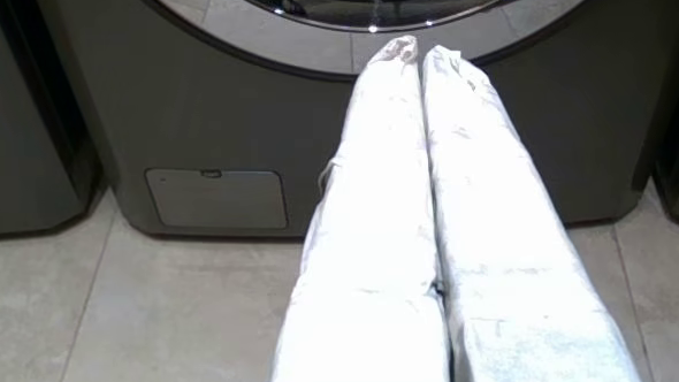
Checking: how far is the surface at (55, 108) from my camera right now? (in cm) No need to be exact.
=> 87 centimetres
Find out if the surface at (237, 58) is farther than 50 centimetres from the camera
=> yes
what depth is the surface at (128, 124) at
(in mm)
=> 817 millimetres
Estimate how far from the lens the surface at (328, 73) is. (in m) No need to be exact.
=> 0.73 metres
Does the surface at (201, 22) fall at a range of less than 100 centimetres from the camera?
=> yes
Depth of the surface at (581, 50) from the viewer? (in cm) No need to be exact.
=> 73 centimetres
